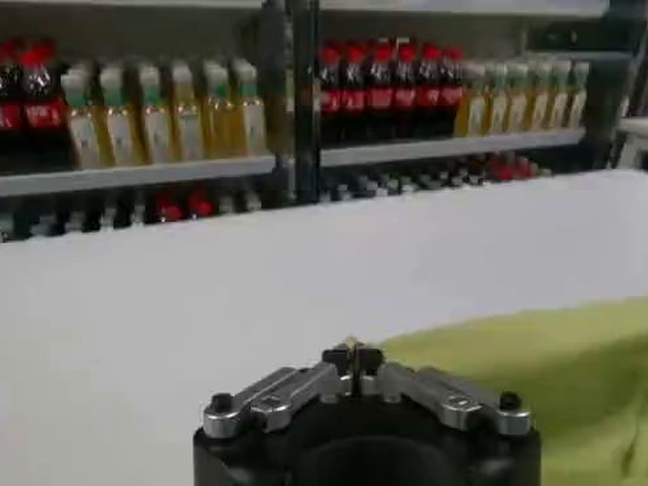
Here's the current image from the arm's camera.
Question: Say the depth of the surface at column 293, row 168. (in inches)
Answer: 39.6 inches

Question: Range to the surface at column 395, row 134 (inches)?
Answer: 46.7 inches

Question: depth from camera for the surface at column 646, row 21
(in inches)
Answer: 46.6 inches

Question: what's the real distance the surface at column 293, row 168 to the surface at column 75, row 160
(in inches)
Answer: 18.8 inches

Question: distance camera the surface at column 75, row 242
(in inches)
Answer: 19.1 inches

